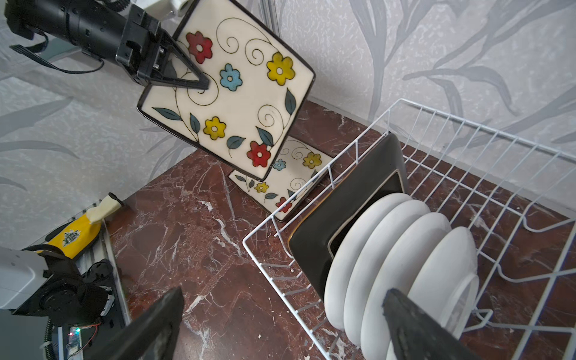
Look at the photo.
Question: Lateral shift needed to align the end effector with the square flower plate at column 235, row 119?
Answer: Left by 2.8 inches

Question: Distance the end effector must still advance to draw level with the square flower plate at column 235, row 119?
Answer: ~11.0 inches

